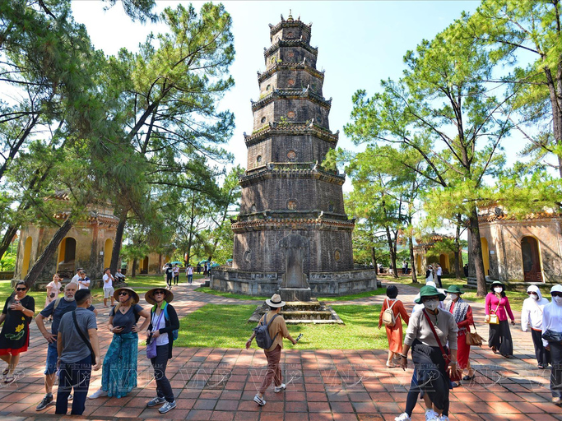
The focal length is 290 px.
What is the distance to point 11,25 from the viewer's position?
23.6ft

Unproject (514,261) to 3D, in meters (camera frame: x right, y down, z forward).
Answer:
(14.48, 3.13, 18.50)

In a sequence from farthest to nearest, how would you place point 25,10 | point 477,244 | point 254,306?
point 477,244 > point 254,306 > point 25,10

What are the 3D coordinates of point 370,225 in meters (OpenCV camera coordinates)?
(8.07, 1.37, 26.64)

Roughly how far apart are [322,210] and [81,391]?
16.4m

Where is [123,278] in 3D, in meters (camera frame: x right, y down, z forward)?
(-10.74, 4.60, 19.66)

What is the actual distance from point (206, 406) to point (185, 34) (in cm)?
1689

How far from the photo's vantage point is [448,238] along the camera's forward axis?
90.5ft

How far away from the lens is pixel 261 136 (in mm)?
20176

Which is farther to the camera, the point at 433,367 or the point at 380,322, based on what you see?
the point at 380,322

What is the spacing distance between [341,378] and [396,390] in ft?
2.96

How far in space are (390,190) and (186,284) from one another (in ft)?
62.1

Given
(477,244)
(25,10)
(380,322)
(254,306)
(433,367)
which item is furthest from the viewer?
(477,244)

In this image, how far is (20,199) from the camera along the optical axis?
40.0 feet

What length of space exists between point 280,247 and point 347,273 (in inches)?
167

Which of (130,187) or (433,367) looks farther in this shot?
(130,187)

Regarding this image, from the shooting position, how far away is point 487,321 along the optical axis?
6686 millimetres

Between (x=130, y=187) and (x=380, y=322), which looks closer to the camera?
(x=380, y=322)

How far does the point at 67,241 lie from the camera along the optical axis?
77.4 ft

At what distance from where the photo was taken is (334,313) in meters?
10.3

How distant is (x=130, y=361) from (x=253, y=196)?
51.5ft

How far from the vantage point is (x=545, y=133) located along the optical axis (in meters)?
14.7

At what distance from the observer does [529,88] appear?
13.4 meters
